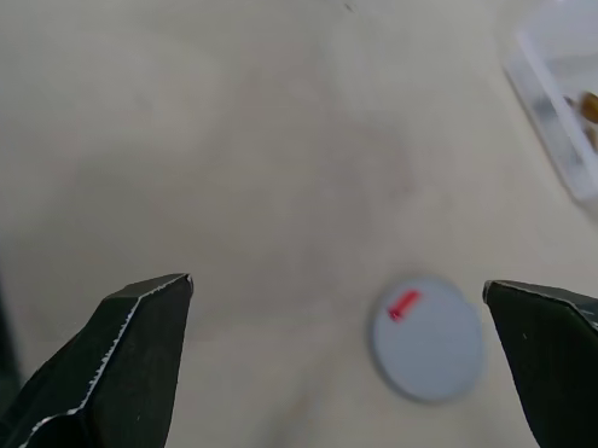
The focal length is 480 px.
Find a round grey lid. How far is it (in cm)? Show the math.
Position in the image: (427, 332)
Edges: (427, 278), (427, 400)
Size in the image = 400 - 278 = 122 px
Real size ≈ 5.2 cm
Depth = focal length * real size / size in the image = 480 * 5.2 / 122 = 20.5 cm
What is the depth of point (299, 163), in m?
0.221
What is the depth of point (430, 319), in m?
0.206
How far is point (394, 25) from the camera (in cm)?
26.2
